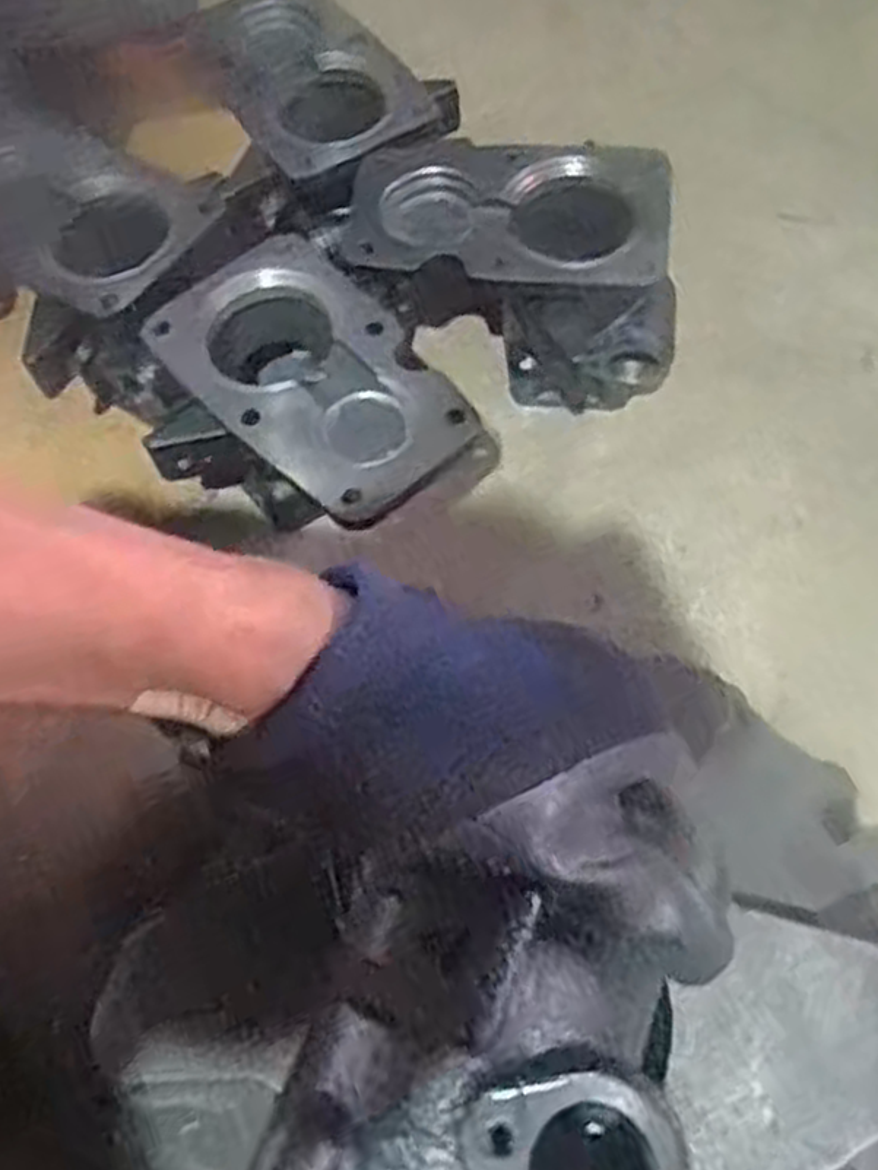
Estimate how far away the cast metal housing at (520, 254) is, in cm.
70.9
